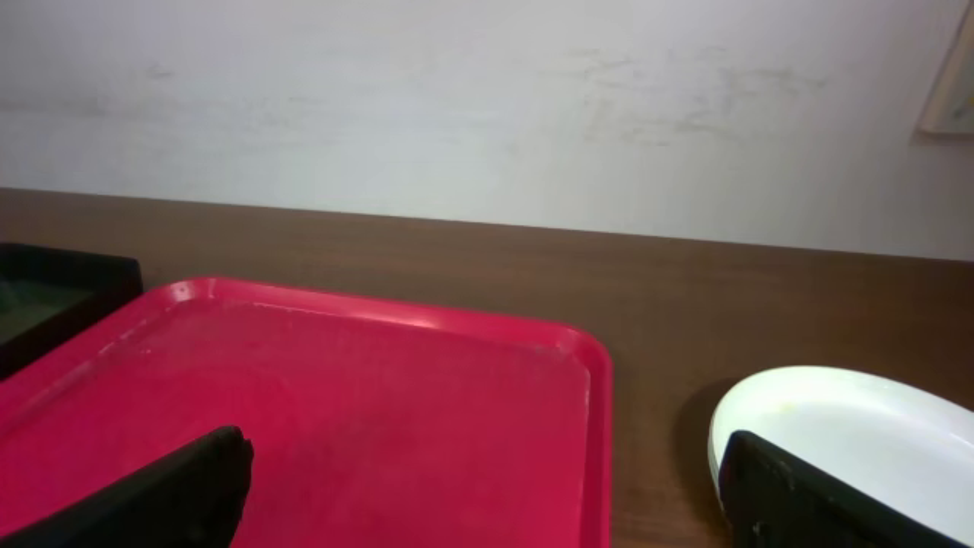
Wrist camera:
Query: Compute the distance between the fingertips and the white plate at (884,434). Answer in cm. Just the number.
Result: 34.9
